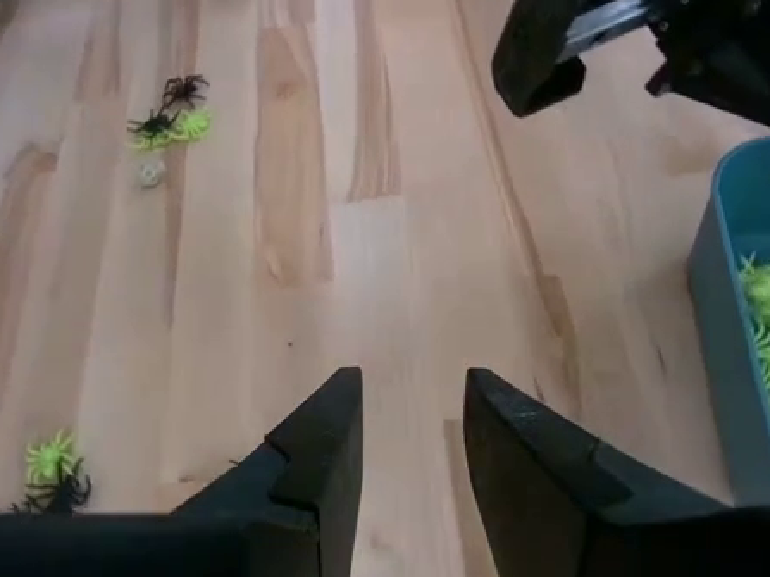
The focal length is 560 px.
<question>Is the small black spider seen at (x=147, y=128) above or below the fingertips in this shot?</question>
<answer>Above</answer>
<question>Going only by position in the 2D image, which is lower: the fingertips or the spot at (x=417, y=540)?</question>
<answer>The spot at (x=417, y=540)</answer>
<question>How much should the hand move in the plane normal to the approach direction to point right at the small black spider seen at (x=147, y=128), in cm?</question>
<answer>15.7 cm to the left and 3.5 cm up</answer>
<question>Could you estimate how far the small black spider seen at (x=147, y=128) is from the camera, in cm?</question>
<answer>Roughly 36.2 cm</answer>
